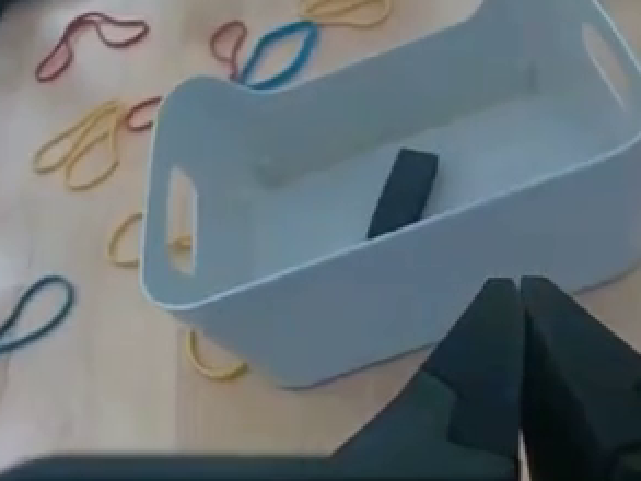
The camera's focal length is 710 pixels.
**which is deeper pixel <412, 296> or pixel <504, 44>
Tell me briefly.**
Looks like pixel <504, 44>.

**Say the depth of pixel <488, 73>. Answer in a sentence.**
Pixel <488, 73> sits about 34.8 centimeters away.

**How far into the scene is pixel <620, 355>, counting from the camera? Answer in a sentence.**
I'd estimate 7.5 centimeters.

**Need the closer of pixel <335, 431> and pixel <60, 195> to the camera. Answer in a sentence.**
That's pixel <335, 431>.

